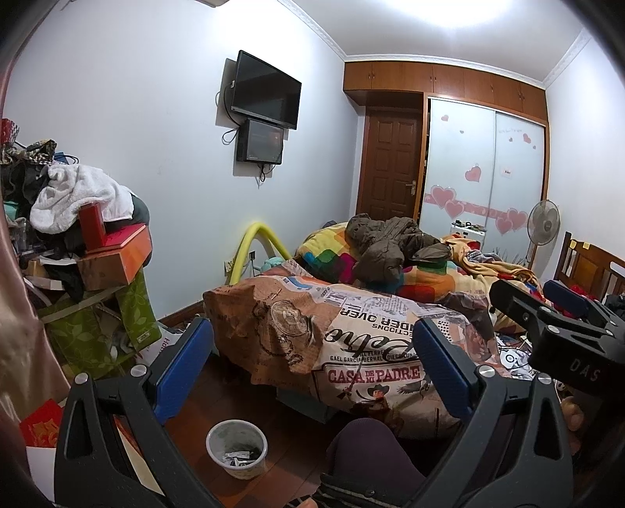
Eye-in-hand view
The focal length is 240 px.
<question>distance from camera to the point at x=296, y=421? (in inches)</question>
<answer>Around 31.0 inches</answer>
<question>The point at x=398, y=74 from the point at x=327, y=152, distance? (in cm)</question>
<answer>Around 133.6 centimeters</answer>
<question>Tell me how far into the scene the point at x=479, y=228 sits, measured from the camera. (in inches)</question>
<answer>Around 74.2 inches</answer>
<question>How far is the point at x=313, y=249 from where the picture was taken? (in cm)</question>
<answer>Around 126.8 centimeters</answer>
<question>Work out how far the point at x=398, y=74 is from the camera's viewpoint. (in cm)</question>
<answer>Around 208.1 centimeters</answer>
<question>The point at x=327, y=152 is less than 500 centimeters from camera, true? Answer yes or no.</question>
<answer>Yes</answer>
